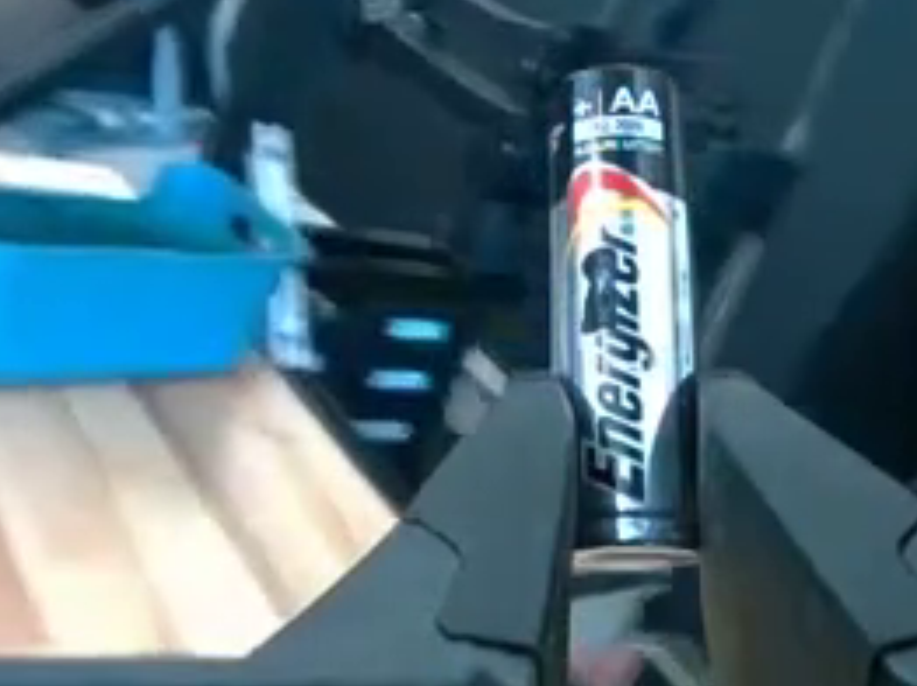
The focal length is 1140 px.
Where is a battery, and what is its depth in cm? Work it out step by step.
Position in the image: (621, 274)
Opposite edges: (613, 67), (631, 564)
Size in the image = sqrt((631 - 613)**2 + (564 - 67)**2) = 497 px
Actual size ~ 4.9 cm
Distance from the camera = focal length * actual size / size in the image = 1140 * 4.9 / 497 = 11.2 cm
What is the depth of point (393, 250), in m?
0.86
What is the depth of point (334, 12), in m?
0.69
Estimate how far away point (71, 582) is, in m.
0.43
